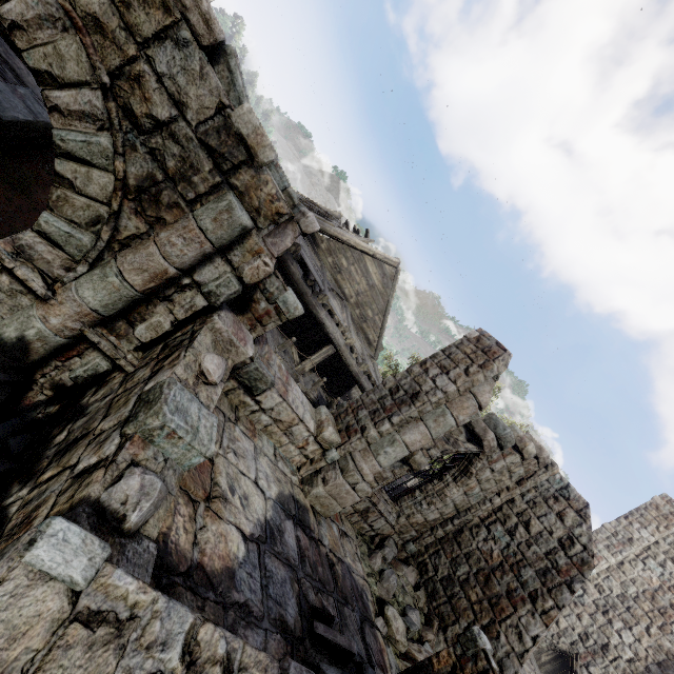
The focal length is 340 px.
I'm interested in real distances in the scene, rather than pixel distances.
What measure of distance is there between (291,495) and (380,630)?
3709 mm

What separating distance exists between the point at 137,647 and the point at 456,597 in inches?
406

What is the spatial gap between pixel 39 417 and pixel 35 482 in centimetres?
155

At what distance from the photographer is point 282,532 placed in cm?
553

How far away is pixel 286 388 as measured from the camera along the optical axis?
6969 millimetres

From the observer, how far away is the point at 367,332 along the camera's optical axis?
1692cm

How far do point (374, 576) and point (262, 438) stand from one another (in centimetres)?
488

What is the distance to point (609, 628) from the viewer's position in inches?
558

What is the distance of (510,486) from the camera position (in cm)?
1038

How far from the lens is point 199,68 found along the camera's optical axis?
324 cm

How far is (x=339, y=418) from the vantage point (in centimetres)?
821

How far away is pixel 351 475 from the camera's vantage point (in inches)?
282

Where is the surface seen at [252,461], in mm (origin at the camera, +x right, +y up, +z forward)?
(-1475, -2171, 5863)

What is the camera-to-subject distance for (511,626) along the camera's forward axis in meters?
8.28

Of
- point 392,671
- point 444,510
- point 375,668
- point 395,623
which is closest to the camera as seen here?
point 375,668

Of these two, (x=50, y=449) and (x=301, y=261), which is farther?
(x=301, y=261)

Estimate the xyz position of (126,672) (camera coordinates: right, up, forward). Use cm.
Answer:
(-97, -154, 155)

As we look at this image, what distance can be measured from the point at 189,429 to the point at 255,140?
3068mm

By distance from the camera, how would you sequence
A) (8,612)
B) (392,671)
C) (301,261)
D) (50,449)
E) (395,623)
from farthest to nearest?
(301,261) → (395,623) → (392,671) → (50,449) → (8,612)

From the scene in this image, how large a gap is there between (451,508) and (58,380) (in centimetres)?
1030

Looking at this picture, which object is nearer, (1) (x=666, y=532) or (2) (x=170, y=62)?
(2) (x=170, y=62)

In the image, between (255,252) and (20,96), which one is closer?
(255,252)

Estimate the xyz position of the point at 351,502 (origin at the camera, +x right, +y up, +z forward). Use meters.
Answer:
(0.32, -3.74, 7.60)
